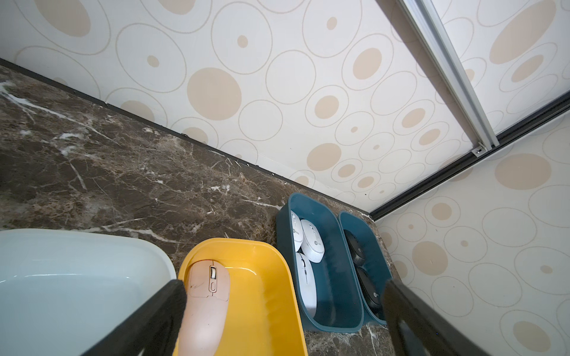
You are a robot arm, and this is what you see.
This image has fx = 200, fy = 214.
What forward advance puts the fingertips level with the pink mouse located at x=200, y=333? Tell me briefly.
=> Around 6.5 cm forward.
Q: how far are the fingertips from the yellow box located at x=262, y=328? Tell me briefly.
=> Something like 26.6 cm.
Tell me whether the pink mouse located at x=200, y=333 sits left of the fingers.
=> Yes.
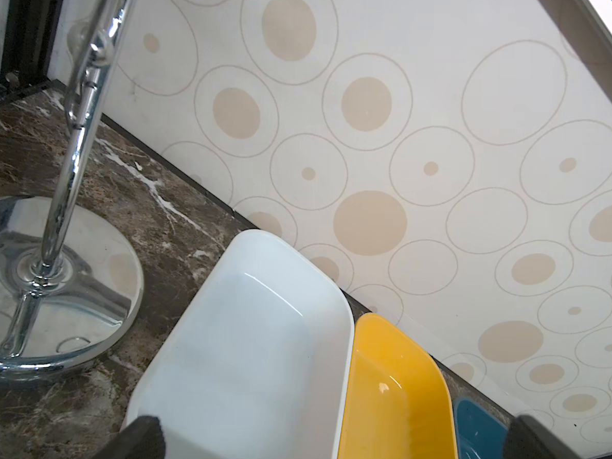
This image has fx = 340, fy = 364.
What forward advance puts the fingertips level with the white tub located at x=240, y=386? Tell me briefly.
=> Around 17.7 cm forward.
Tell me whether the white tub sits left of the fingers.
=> Yes.
